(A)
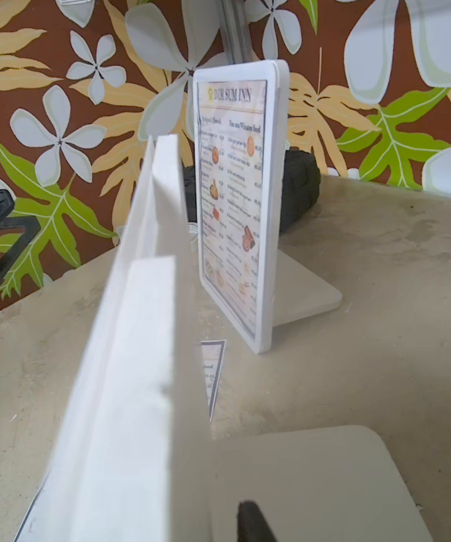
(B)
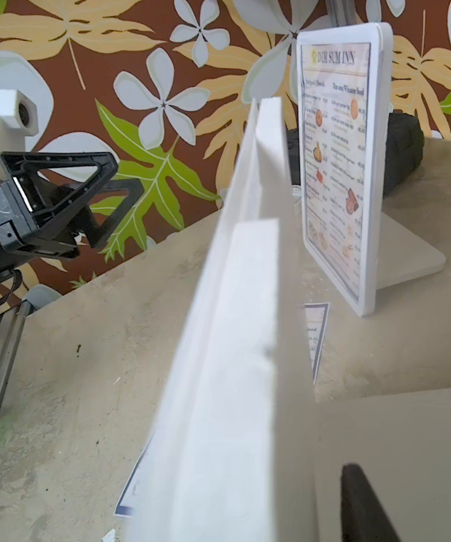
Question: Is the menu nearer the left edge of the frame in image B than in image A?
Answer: no

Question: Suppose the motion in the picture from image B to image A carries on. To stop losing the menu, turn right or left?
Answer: left

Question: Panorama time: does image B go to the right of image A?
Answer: no

